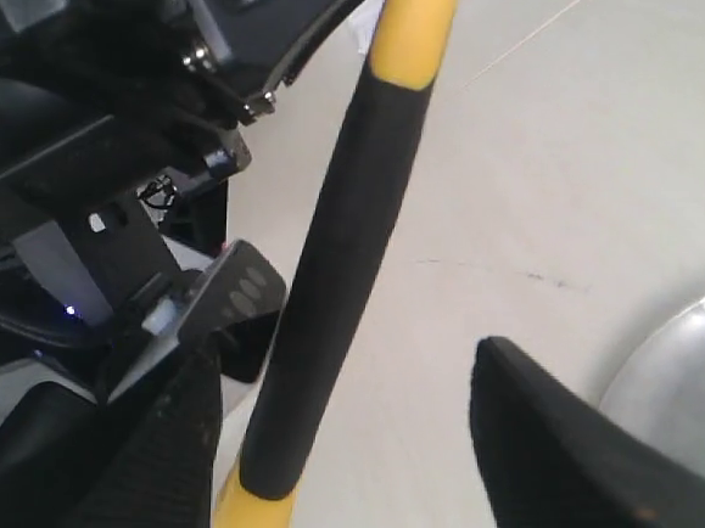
The in-plane displacement between the gripper axis and the black hammer grip located at 346,259 amounts to 0.1 cm left and 2.2 cm up.
